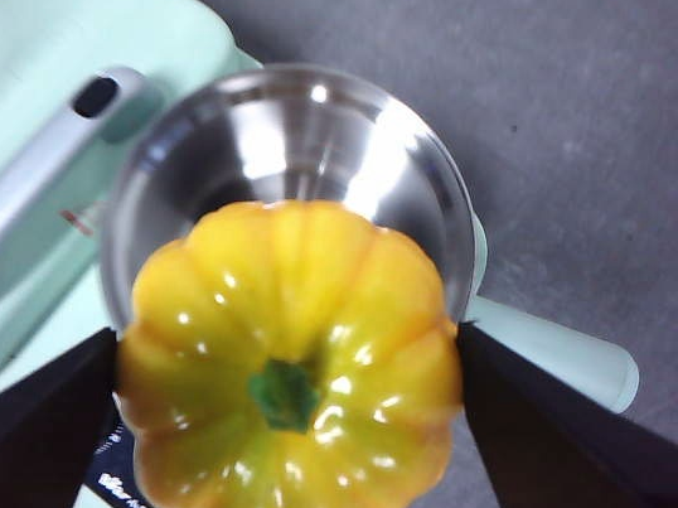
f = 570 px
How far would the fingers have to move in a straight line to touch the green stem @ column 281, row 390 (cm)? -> About 2.5 centimetres from the green stem @ column 281, row 390.
